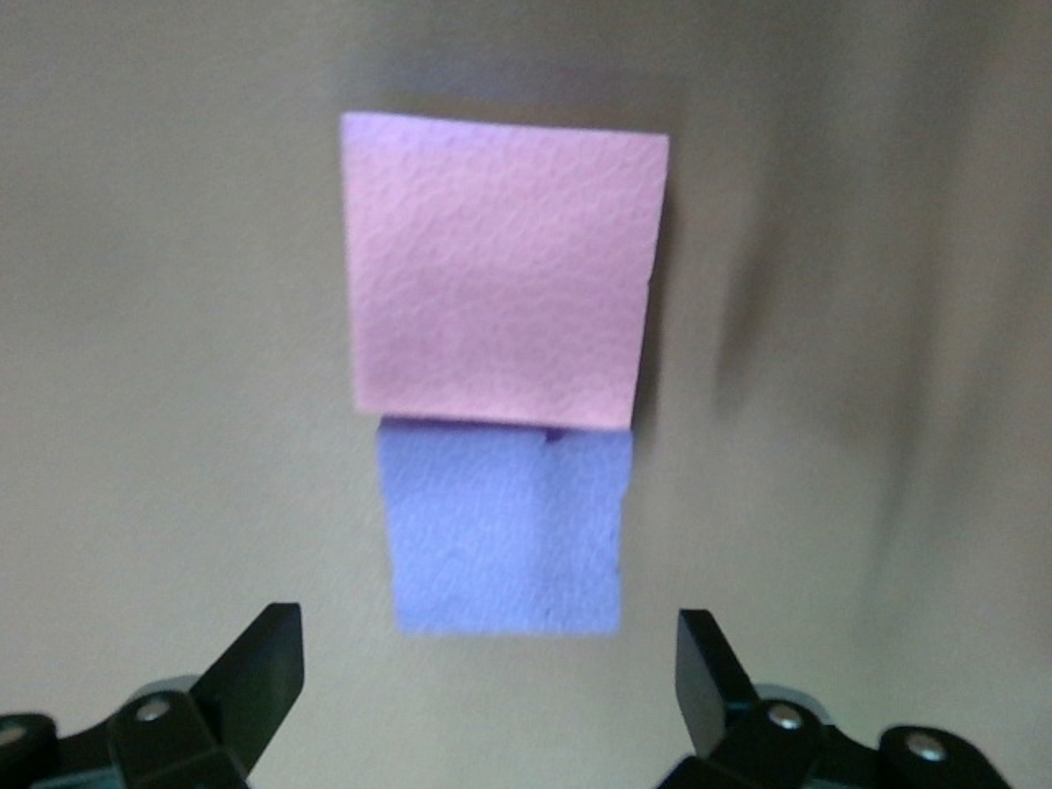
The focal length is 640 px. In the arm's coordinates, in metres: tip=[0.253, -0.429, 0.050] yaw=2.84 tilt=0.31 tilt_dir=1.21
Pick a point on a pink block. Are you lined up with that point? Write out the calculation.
Pink block: pixel (502, 272)
Going straight down, the gripper lands at: (494, 613)
Gap right in the picture: about 0.007 m
Gap up in the picture: about 0.096 m
Picture right, in the arm's axes = (cos(yaw), sin(yaw)) = (cos(2.84), sin(2.84)) = (-0.955, 0.297)
Picture up, in the arm's axes = (-sin(yaw), cos(yaw)) = (-0.297, -0.955)
Move = gap right * picture right + gap up * picture up = 0.007 * (-0.955, 0.297) + 0.096 * (-0.297, -0.955) = (-0.035, -0.090) m
Goal = tip + move = (0.253, -0.429) + (-0.035, -0.090) = (0.218, -0.519) m
Length of the move = sqrt((-0.035)^2 + (-0.090)^2) = 0.097 m
Lined up (within 0.02 m)? 0.097 >= 0.02, so no
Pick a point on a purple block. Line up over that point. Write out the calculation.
Purple block: pixel (507, 526)
Going straight down, the gripper lands at: (494, 613)
Gap right in the picture: about 0.005 m
Gap up in the picture: about 0.029 m
Picture right, in the arm's axes = (cos(yaw), sin(yaw)) = (cos(2.84), sin(2.84)) = (-0.955, 0.297)
Picture up, in the arm's axes = (-sin(yaw), cos(yaw)) = (-0.297, -0.955)
Move = gap right * picture right + gap up * picture up = 0.005 * (-0.955, 0.297) + 0.029 * (-0.297, -0.955) = (-0.013, -0.026) m
Goal = tip + move = (0.253, -0.429) + (-0.013, -0.026) = (0.240, -0.455) m
Length of the move = sqrt((-0.013)^2 + (-0.026)^2) = 0.029 m
Lined up before moving (within 0.02 m)? 0.029 >= 0.02, so no
